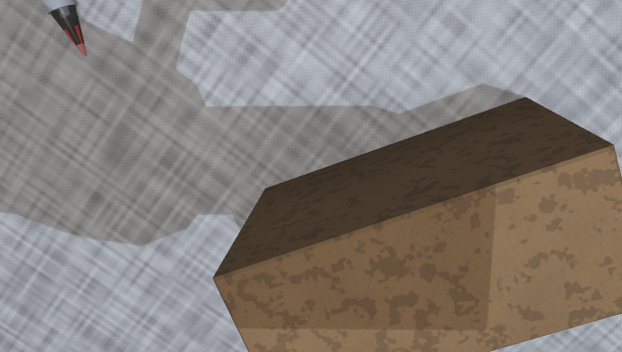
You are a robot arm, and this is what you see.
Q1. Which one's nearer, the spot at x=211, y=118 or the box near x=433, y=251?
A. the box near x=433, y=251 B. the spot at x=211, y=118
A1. A. the box near x=433, y=251

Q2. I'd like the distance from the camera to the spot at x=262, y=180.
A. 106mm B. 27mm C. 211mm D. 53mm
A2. C. 211mm

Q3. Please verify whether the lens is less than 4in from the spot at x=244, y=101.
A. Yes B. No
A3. B. No

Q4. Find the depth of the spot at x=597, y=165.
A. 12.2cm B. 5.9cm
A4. A. 12.2cm

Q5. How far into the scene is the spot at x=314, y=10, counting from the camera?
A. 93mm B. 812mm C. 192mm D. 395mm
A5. C. 192mm

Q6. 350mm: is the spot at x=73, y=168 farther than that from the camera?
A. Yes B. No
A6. B. No

